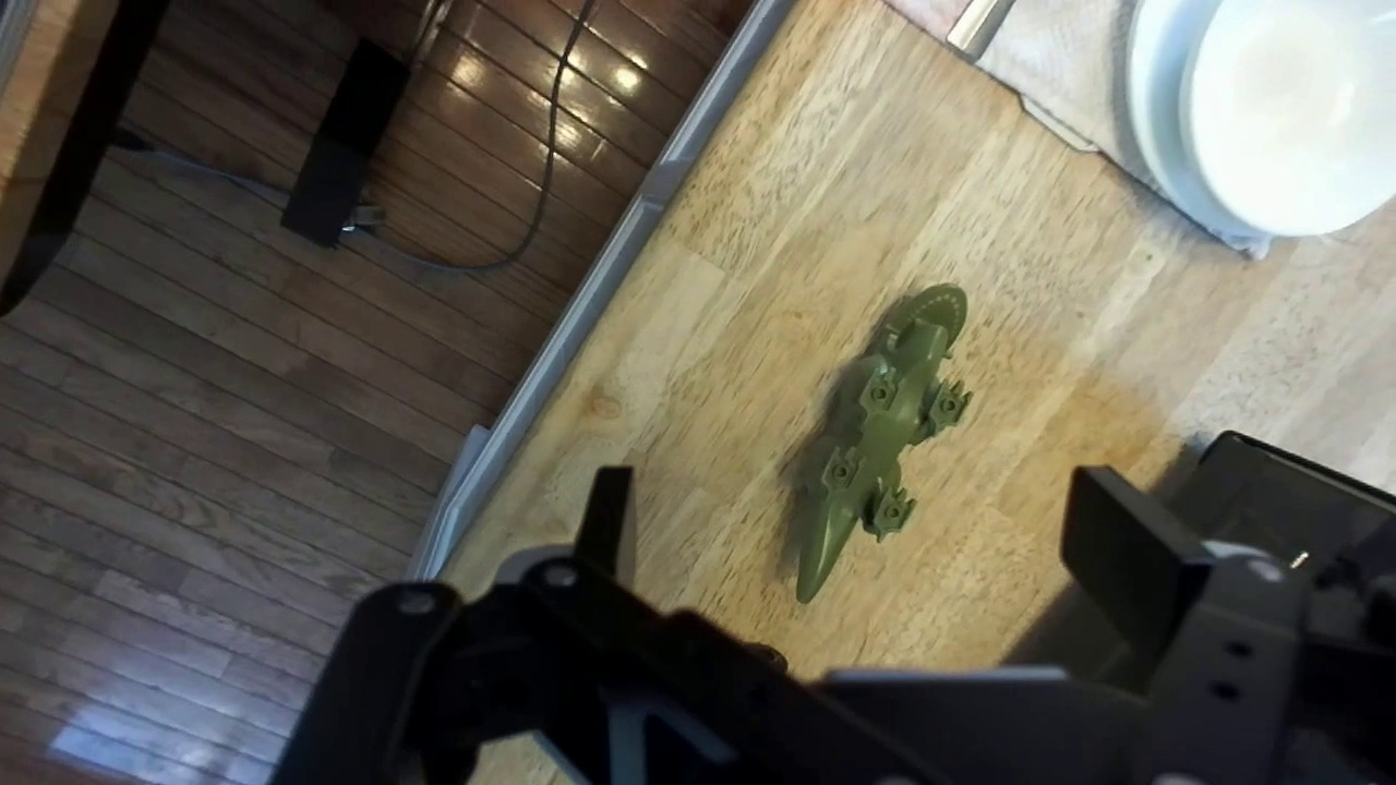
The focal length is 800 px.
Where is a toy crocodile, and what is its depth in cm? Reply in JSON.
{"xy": [877, 446], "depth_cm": 36.7}
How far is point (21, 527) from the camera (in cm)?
125.0
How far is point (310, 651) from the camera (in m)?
1.41
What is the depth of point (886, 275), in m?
0.40
